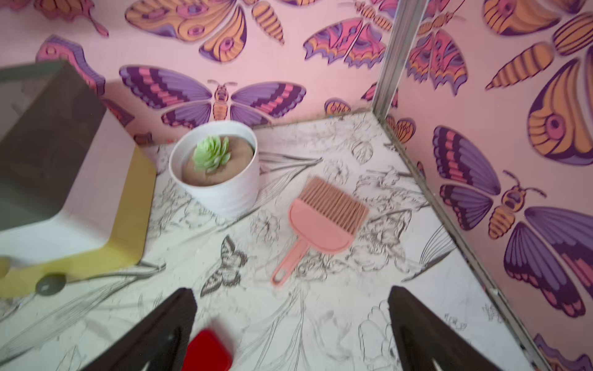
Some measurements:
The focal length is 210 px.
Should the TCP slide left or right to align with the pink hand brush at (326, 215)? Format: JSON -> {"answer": "right"}
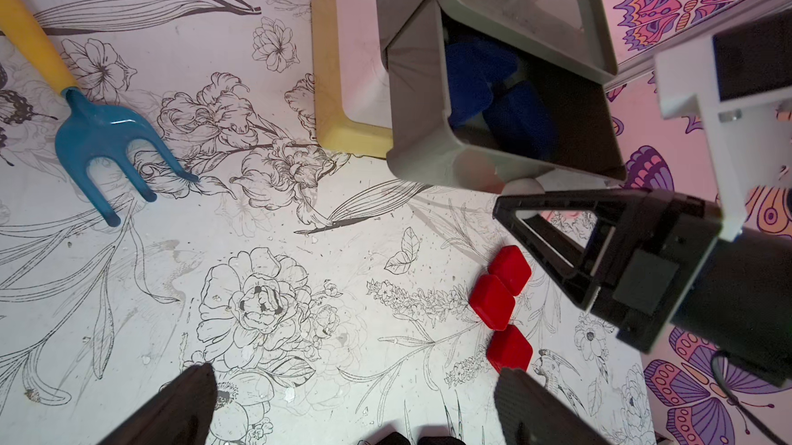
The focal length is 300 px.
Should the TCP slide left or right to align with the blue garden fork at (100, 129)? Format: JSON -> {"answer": "left"}
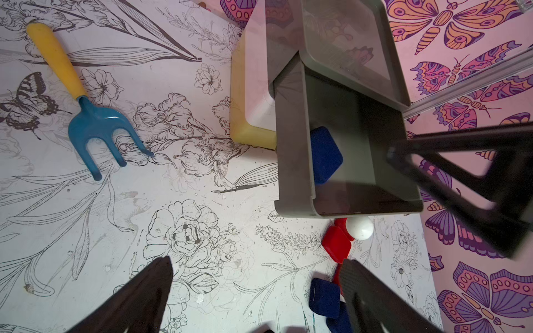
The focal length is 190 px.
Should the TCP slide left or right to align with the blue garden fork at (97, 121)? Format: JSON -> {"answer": "left"}
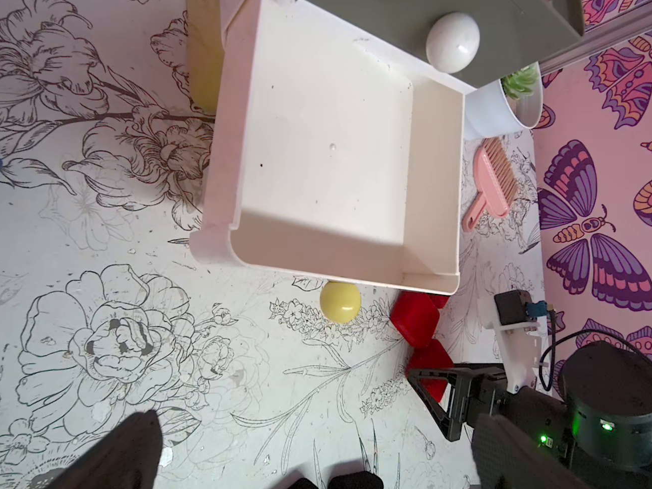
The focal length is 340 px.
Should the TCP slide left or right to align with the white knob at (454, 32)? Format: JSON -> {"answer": "right"}
